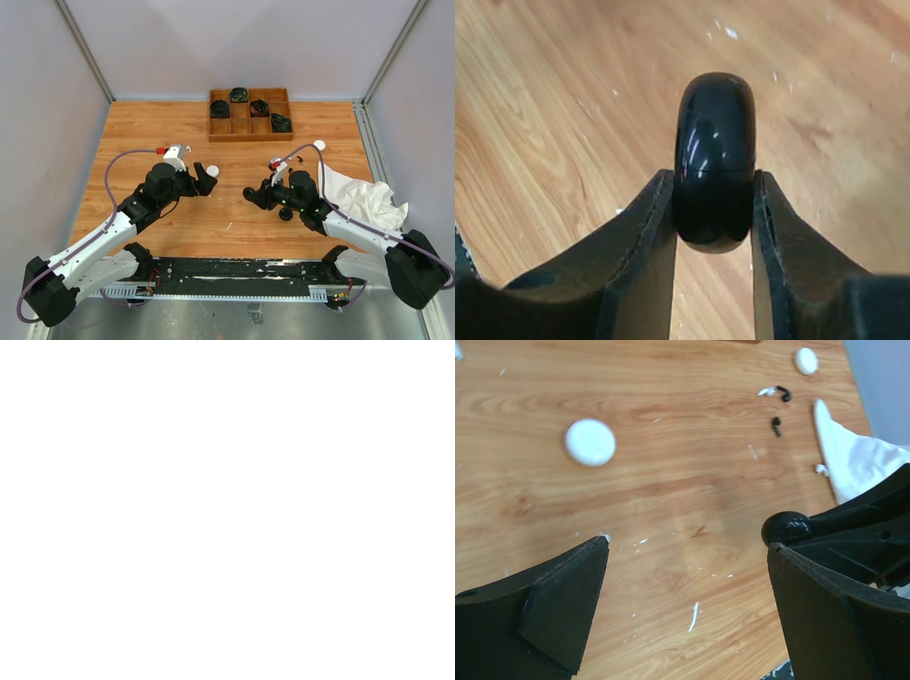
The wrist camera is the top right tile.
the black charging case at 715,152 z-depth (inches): 4.9
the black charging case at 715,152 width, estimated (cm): 2.0
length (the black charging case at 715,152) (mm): 46
